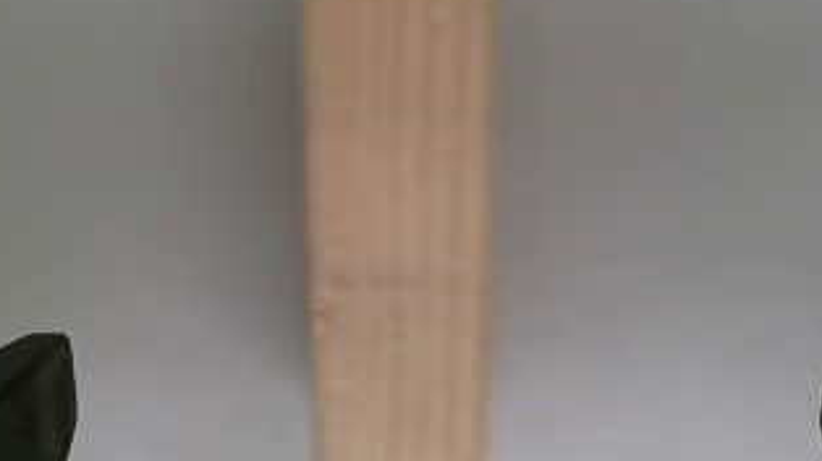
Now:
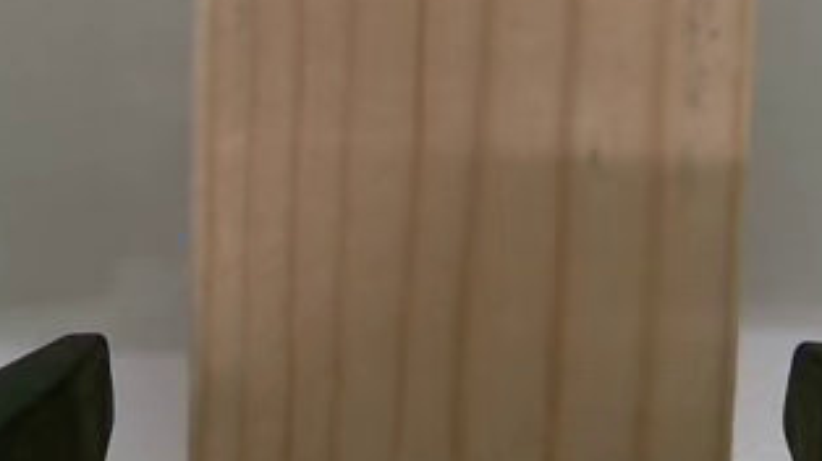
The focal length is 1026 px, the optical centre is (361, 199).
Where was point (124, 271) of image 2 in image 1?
[245, 78]
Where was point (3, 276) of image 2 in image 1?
[186, 83]
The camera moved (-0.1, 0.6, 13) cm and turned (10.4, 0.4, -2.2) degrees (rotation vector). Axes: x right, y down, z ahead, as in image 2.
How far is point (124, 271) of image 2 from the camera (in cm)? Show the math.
Match in image 1: (245, 78)
Lens distortion: small
Corrected for the turn = (245, 78) rotated by (-10.4, -0.4, 2.2) degrees = (239, 260)
Shift in x = 239 − 124 = 115 px
Pixels from centre = 239 − 361 = -122 px
Depth = (focal length × move right − pixels from centre × move ahead) ÷ shift = (1026 × (-0.1) − (-122) × 13) ÷ 115 = (-102.6 − (-1586)) ÷ 115 = 1483.4 ÷ 115 = 12.9 cm
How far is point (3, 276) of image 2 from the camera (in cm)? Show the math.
Match in image 1: (186, 83)
Lens distortion: small
Corrected for the turn = (186, 83) rotated by (-10.4, -0.4, 2.2) degrees = (180, 263)
Shift in x = 180 − 3 = 177 px
Pixels from centre = 180 − 361 = -181 px
Depth = (focal length × move right − pixels from centre × move ahead) ÷ shift = (1026 × (-0.1) − (-181) × 13) ÷ 177 = (-102.6 − (-2353)) ÷ 177 = 2250.4 ÷ 177 = 12.7 cm
